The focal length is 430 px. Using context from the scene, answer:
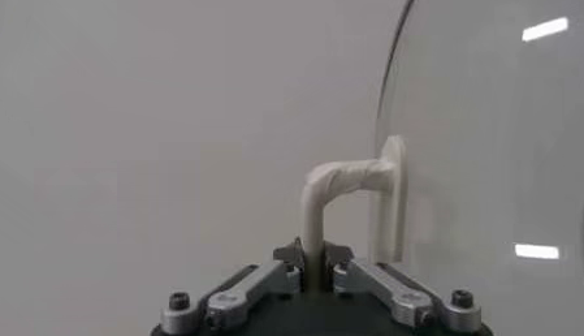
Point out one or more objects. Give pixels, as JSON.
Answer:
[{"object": "cover", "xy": [492, 143]}]

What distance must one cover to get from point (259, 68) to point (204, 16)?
0.12m

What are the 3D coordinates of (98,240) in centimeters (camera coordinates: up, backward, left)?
(-10.0, -59.3, 27.0)

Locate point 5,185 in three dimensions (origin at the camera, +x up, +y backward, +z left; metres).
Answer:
(-0.026, -0.614, 0.418)

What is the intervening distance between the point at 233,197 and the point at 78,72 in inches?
11.89

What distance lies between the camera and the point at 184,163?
593 mm

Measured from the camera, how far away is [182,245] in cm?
57.9

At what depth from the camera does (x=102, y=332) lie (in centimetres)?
57.7

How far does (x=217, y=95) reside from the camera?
59.7 cm

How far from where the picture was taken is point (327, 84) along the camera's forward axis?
57.9cm

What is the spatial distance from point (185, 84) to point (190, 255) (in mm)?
240

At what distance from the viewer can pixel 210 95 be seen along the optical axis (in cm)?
59.9

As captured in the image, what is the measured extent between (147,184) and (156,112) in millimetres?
102

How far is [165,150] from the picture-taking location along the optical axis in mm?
598

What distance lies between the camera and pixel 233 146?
0.59 m
